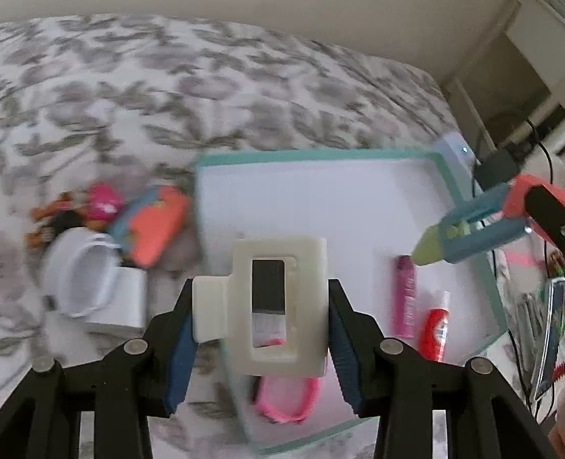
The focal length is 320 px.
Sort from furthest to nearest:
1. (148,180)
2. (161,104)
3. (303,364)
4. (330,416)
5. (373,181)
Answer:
(373,181) → (161,104) → (148,180) → (330,416) → (303,364)

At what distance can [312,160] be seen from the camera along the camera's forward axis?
0.29 m

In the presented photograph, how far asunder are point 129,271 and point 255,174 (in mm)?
142

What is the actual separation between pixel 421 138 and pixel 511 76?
1.089 ft

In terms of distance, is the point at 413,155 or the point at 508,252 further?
the point at 508,252

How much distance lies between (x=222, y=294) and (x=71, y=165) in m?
0.23

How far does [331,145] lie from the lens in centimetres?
33.8

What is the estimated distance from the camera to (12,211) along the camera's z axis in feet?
0.66

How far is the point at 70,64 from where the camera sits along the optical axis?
277 millimetres

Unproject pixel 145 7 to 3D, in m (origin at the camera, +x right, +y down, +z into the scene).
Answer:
(-0.206, -0.338, 0.362)

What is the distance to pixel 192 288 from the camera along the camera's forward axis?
4.09 inches

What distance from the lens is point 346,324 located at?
0.10 metres

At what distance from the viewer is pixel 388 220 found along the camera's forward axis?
313mm

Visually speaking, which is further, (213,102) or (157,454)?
(213,102)

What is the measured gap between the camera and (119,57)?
302mm

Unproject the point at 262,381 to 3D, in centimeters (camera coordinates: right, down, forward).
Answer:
(-1.2, 10.5, 20.1)

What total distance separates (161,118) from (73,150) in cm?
9.3

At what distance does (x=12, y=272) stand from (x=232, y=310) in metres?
0.21

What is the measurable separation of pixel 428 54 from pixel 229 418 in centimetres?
64.8

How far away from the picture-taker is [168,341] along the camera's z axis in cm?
8.5

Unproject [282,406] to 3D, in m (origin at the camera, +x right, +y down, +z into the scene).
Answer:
(0.002, 0.135, 0.213)

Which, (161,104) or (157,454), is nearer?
(157,454)

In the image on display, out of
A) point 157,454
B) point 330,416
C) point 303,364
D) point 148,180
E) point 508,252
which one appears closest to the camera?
point 303,364
